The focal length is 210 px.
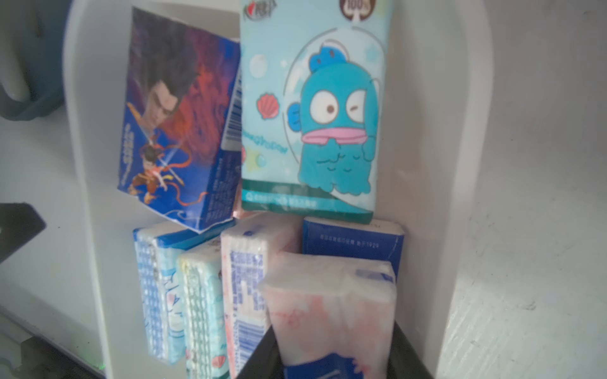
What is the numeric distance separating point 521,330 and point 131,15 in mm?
247

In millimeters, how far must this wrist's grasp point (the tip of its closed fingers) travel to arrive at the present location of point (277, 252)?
34

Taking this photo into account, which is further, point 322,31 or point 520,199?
point 520,199

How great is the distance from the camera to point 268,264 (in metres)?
0.090

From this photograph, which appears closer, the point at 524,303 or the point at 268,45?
the point at 268,45

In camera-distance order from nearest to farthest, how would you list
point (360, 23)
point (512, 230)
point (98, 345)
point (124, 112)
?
point (360, 23) < point (124, 112) < point (512, 230) < point (98, 345)

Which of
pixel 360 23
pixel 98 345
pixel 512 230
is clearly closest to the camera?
pixel 360 23

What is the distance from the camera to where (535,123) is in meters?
0.105

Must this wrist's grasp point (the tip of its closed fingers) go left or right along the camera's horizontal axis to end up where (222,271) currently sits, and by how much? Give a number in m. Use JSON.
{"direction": "left", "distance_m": 0.046}

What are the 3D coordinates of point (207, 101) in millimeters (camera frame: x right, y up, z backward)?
(-41, 35, -84)

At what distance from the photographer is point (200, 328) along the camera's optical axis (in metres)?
0.107

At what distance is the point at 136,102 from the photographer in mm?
93

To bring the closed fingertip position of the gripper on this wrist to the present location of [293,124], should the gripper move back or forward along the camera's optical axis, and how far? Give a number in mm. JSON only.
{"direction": "back", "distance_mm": 19}

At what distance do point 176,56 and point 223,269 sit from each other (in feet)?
0.281

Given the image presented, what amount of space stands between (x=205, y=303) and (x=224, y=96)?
0.090 m

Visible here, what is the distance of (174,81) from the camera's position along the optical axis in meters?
0.087

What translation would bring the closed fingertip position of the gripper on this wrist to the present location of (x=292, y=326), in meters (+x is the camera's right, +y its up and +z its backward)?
(-0.012, 0.010, 0.024)

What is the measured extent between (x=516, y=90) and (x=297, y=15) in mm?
111

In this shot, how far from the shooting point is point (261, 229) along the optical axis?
0.096 meters

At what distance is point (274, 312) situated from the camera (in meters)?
0.072

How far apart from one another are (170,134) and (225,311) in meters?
0.078

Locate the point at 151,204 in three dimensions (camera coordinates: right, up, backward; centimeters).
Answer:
(-7.4, -0.4, -9.7)

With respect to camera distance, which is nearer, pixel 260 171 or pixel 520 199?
pixel 260 171

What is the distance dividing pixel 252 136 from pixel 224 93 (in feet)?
0.065

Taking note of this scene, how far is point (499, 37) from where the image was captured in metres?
0.102

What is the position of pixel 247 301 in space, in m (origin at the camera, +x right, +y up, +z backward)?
(-0.029, -0.044, -0.095)

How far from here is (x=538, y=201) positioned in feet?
0.362
